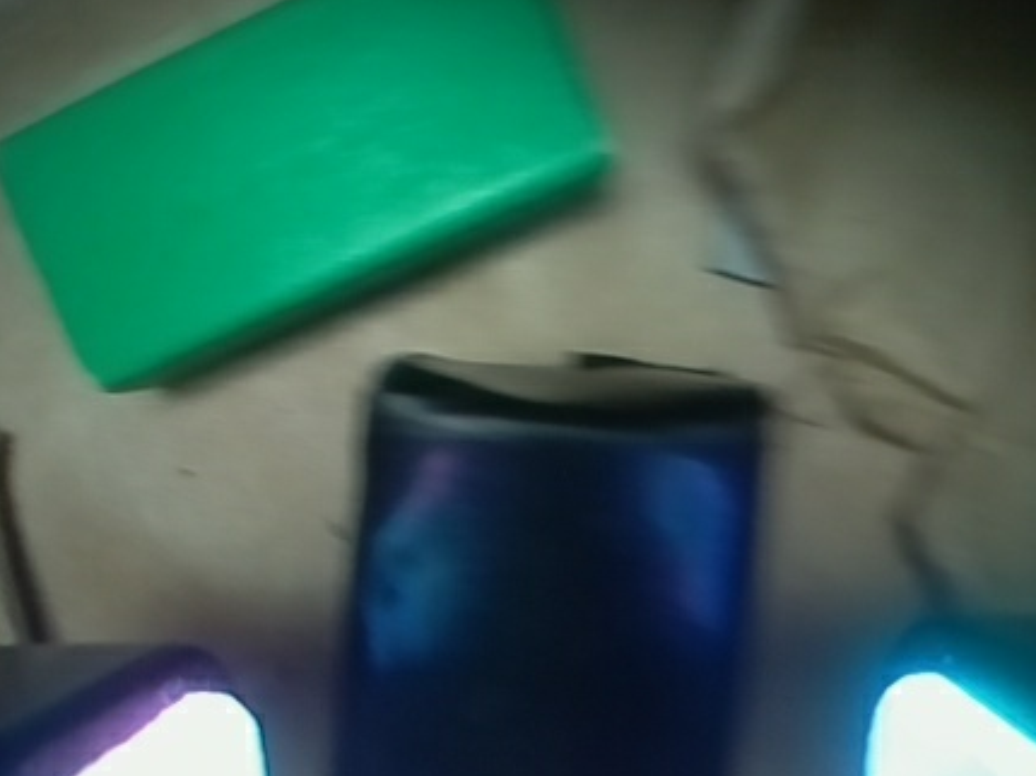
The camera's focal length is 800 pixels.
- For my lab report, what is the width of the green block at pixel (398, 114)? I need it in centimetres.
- About 3 centimetres.
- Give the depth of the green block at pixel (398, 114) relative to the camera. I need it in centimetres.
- Around 8 centimetres.
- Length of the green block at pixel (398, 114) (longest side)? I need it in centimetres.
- Looks like 6 centimetres.
